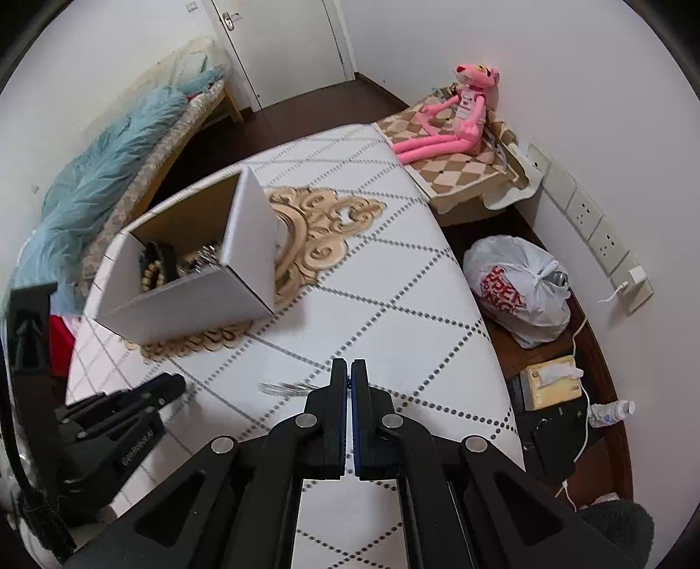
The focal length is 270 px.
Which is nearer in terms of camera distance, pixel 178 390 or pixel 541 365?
pixel 178 390

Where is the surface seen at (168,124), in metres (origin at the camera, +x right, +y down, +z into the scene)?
(-0.775, -0.744, 0.788)

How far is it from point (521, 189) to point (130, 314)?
0.757 meters

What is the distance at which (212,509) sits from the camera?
0.137 feet

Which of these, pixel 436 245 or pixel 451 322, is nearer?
pixel 451 322

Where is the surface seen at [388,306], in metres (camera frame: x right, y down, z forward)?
(0.029, 0.007, 0.192)

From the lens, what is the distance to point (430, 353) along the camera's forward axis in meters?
0.168

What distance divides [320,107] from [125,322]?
75.47 inches

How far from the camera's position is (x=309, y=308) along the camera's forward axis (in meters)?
0.207

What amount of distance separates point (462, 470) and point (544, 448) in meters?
0.579

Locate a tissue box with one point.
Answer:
(551, 380)

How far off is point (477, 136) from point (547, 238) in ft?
1.027

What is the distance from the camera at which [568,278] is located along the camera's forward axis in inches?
19.54

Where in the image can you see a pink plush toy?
(454,126)

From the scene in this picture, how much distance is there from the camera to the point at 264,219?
22.9 cm

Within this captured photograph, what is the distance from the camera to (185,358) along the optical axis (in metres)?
0.210

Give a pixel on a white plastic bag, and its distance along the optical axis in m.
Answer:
[516,289], 0.438 m

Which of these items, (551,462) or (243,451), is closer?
(243,451)

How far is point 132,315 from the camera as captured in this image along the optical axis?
175 millimetres

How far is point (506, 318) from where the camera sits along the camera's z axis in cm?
50.2
